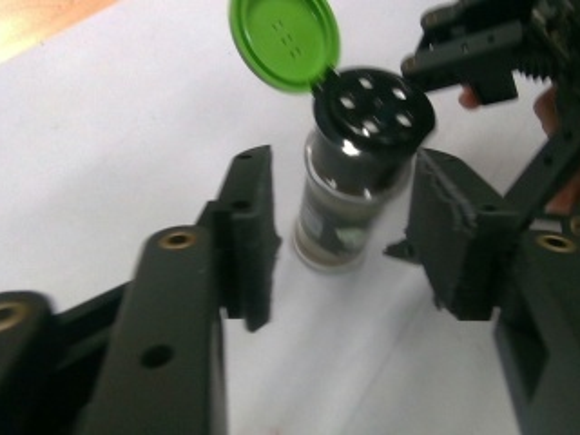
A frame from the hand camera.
[request] Please report how much more distance separates the camera from the surface at (77, 127) than from the surface at (89, 272). In cm, please. Number only.
[reply] 4.2
[request] how far away is the spice jar at pixel (356, 171) from the camera in this shot
In cm, please. Number only.
[reply] 13.2
[request] Distance of the surface at (401, 312) from the lens, in cm? Number only.
[reply] 20.0
[request] How far is the surface at (434, 78) from where the picture was taken, in cm? Number only.
[reply] 16.6
[request] Not the pixel distance, the real one: how far is the spice jar at pixel (356, 171) from the surface at (401, 312), in cm? Number only.
[reply] 10.1
[request] If I'm looking through this camera, how far away is the surface at (370, 334), in cm? Number only.
[reply] 19.4
